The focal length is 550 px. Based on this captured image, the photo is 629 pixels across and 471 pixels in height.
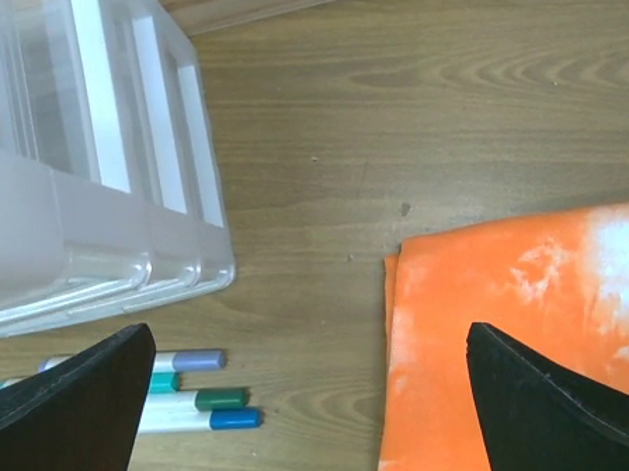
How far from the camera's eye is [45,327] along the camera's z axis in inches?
14.49

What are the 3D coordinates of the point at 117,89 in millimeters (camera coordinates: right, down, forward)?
(-82, -61, 233)

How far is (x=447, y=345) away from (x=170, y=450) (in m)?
0.193

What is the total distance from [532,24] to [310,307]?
230 mm

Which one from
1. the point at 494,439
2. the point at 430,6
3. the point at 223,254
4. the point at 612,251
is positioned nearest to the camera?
the point at 494,439

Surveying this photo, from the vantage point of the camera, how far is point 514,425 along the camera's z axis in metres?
0.107

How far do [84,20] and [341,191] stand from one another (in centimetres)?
17.9

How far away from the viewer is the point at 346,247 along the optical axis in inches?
13.94

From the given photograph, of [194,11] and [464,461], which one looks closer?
[464,461]

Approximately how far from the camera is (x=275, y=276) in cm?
35.8

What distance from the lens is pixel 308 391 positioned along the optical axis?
0.349m

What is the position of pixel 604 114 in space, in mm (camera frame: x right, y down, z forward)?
(182, -76, 342)

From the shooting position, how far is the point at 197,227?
11.88 inches

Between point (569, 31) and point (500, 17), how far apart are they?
4.4 cm

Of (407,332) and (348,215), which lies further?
(348,215)

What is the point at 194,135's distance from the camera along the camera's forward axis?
0.357 m

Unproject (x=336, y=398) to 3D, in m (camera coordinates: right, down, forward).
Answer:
(0.014, 0.104, 0.346)

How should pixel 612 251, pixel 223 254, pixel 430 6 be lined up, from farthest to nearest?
pixel 430 6, pixel 223 254, pixel 612 251

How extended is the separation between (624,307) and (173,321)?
0.272 m

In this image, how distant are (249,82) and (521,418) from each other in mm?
313

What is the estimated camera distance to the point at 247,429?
0.351 m

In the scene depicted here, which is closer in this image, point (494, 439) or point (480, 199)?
point (494, 439)

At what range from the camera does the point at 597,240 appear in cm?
29.9
